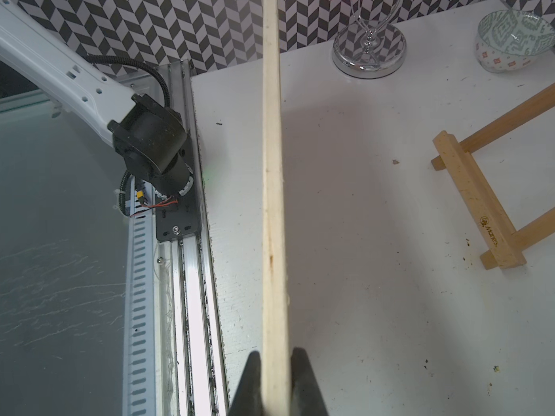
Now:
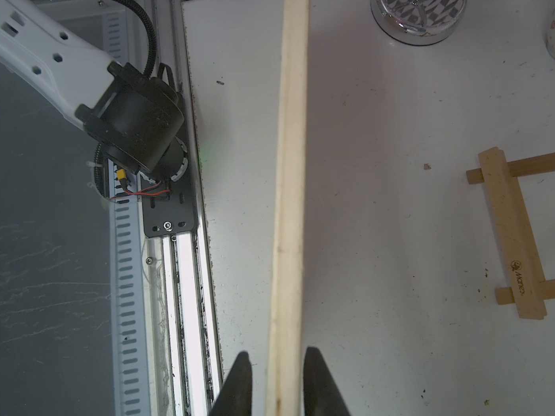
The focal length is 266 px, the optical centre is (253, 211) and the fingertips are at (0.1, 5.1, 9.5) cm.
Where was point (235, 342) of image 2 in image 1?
[235, 327]
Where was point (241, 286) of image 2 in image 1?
[240, 276]
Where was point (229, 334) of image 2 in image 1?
[229, 320]
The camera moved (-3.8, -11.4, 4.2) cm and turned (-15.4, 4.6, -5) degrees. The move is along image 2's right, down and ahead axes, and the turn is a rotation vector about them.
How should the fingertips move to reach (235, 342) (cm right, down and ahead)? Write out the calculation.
In image 1: (235, 327)
Lens distortion: small
Without the rotation = (235, 327) rotated by (15.4, -4.6, 5) degrees = (209, 247)
Parallax in y = 247 - 342 = -95 px
Pixels from centre = 247 - 211 = 36 px
Depth = (focal length · move down - pixels from centre · move ahead) / parallax = (266 · (-11.4) - 36 · 4.2) / (-95) = (-3032.4 - 151.2) / (-95) = -3183.6 / (-95) = 33.5 cm
Right of the camera ≈ -2.2 cm
Down from the camera ≈ 15.4 cm
From the fingertips = (right, down, depth) - fingertips = (-2.2, 15.4, 33.5) - (0.1, 5.1, 9.5) = (-2.3, 10.3, 24.0) cm
Between the fingers? no
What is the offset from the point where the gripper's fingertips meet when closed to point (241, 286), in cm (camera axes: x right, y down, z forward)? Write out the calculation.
In image 1: (240, 276)
Lens distortion: small
Without the rotation = (240, 276) rotated by (15.4, -4.6, 5) degrees = (217, 201)
Parallax in y = 201 - 286 = -85 px
Pixels from centre = 201 - 211 = -10 px
Depth = (focal length · move down - pixels from centre · move ahead) / parallax = (266 · (-11.4) - (-10) · 4.2) / (-85) = (-3032.4 - (-42)) / (-85) = -2990.4 / (-85) = 35.2 cm
Right of the camera ≈ -1.5 cm
Down from the camera ≈ 9.2 cm
From the fingertips = (right, down, depth) - fingertips = (-1.5, 9.2, 35.2) - (0.1, 5.1, 9.5) = (-1.6, 4.1, 25.7) cm
Between the fingers? no
